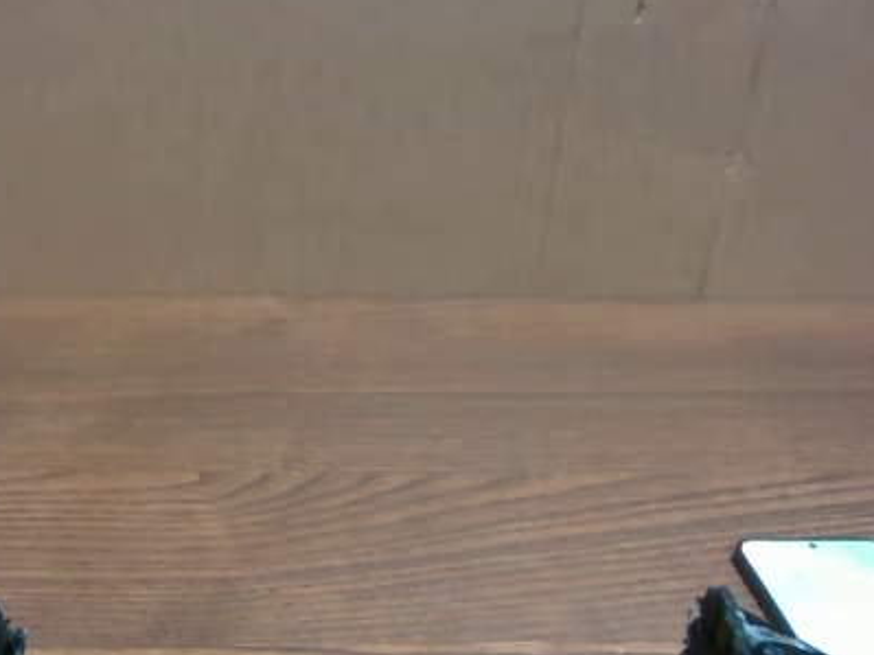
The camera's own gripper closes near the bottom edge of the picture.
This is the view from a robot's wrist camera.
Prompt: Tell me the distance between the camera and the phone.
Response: It's 32.1 cm away.

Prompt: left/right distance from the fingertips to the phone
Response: Around 22.1 cm to the right.

